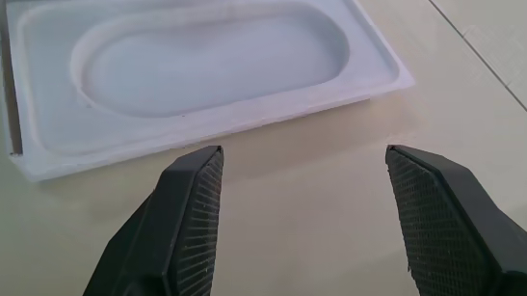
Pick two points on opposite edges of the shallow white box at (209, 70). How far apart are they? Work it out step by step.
Actual size ≈ 20.4 cm
Opposite edges: (3, 87), (395, 55)
Apparent size = sqrt((395 - 3)^2 + (87 - 55)^2) = 393 px
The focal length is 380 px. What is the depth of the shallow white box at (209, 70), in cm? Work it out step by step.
Distance = focal length * actual size / apparent size = 380 * 20.4 / 393 = 19.7 cm
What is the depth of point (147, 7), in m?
0.207
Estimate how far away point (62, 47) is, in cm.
18.4
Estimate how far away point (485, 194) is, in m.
0.069
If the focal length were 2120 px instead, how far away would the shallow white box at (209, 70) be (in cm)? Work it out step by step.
Distance = focal length * actual size / apparent size = 2120 * 20.4 / 393 = 110.0 cm
